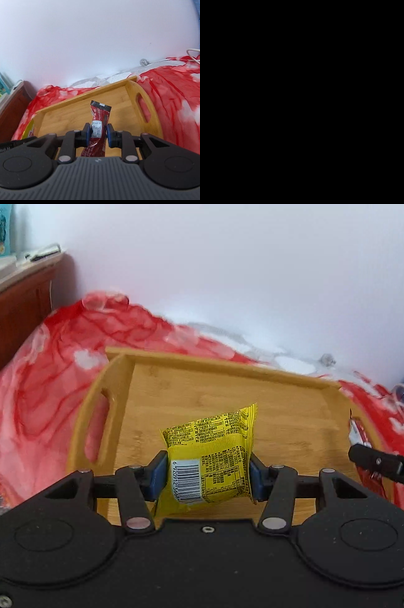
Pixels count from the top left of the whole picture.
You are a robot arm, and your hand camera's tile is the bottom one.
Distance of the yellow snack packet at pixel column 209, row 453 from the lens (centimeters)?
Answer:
13.2 centimeters
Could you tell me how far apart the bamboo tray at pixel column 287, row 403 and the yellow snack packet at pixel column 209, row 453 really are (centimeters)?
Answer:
21.3 centimeters
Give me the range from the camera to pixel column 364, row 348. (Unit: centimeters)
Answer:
46.9 centimeters
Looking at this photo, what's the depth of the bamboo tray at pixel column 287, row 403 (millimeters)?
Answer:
309 millimeters
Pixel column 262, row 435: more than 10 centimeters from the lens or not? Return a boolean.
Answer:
true
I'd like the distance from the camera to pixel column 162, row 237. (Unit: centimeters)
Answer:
35.7 centimeters
